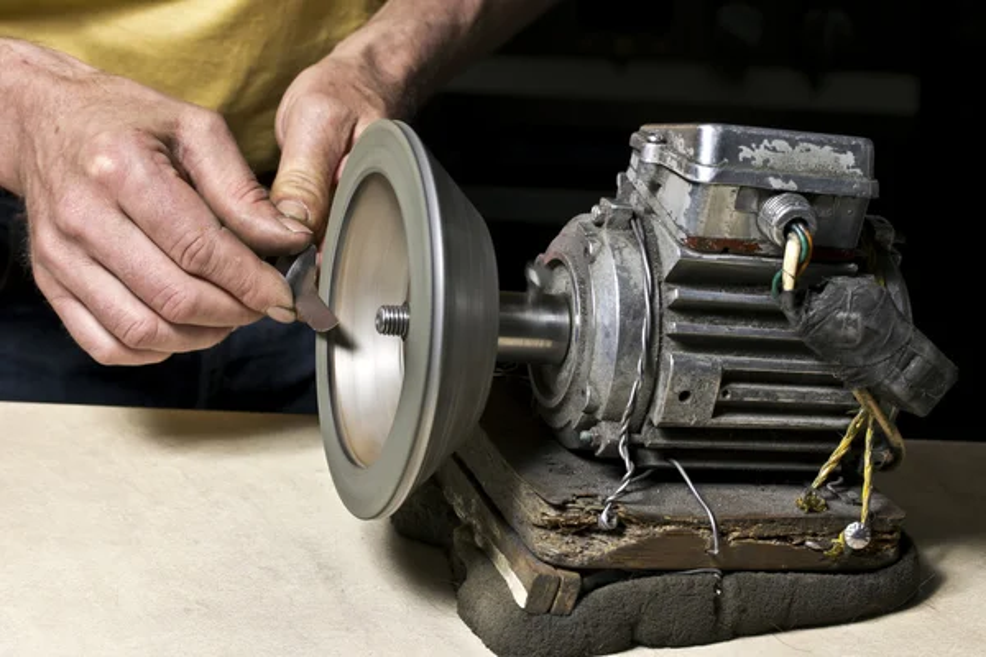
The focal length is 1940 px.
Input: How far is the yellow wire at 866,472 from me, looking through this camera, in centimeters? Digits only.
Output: 90.3
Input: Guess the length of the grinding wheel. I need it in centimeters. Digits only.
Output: 16.9
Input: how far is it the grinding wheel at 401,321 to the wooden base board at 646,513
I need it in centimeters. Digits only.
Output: 14.6
